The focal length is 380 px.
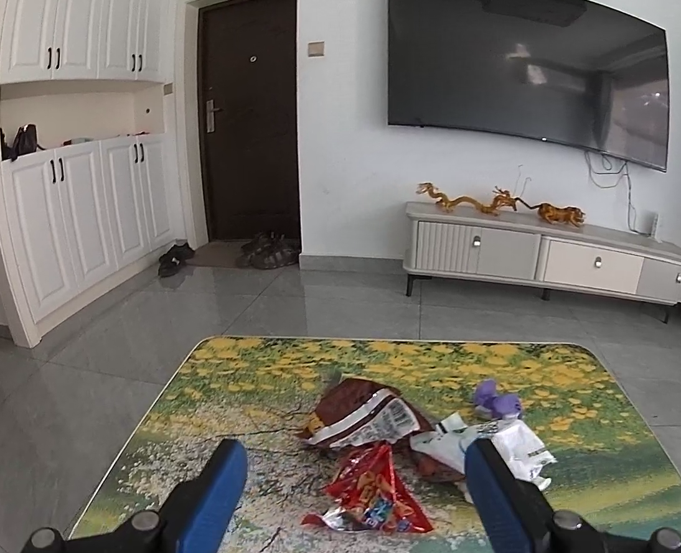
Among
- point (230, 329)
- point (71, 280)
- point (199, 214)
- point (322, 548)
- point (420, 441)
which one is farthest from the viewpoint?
point (199, 214)

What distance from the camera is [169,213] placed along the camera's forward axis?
2.621 metres

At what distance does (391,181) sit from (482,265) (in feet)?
2.069

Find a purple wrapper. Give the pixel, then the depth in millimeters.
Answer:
(496, 402), 344 millimeters

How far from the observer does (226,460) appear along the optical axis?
90mm

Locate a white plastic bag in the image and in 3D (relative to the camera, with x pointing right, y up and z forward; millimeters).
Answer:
(520, 448), at (150, -138, 267)

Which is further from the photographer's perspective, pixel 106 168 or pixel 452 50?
pixel 106 168

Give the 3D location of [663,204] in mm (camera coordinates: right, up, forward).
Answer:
(1839, 520, 1604)

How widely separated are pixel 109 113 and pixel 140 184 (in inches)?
24.14

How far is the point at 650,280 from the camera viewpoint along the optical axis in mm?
1502

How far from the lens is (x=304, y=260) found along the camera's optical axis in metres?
2.207

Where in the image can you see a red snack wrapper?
(371, 492)

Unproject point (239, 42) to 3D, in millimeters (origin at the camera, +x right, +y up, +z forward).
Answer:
(-742, 1767, 2389)

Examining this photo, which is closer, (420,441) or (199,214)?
(420,441)

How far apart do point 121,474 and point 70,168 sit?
2005 mm

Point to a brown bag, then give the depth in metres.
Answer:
[362,415], 0.346 metres

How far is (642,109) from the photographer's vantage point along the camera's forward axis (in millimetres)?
1421

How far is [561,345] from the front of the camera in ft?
1.643

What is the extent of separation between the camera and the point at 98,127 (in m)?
2.042

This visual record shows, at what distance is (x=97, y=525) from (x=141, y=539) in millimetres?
291

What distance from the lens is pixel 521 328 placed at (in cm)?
152.1
